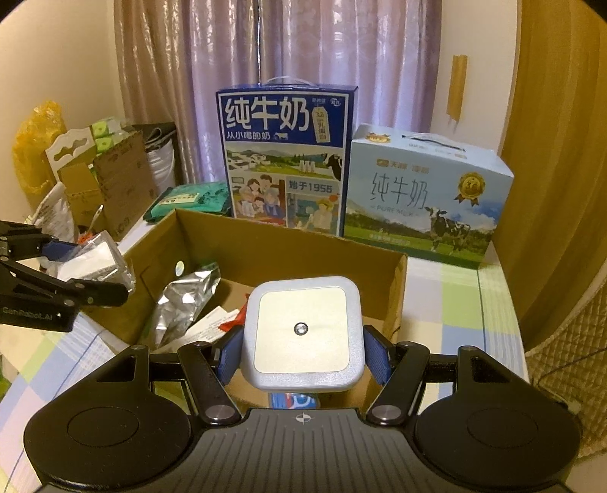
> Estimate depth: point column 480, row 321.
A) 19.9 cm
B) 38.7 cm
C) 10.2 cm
B
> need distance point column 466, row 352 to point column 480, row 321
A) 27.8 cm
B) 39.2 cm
B
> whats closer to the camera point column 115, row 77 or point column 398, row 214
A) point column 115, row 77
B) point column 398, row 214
B
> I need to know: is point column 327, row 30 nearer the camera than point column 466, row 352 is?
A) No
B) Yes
A
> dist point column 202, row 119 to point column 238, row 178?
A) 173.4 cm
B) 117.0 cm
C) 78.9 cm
B
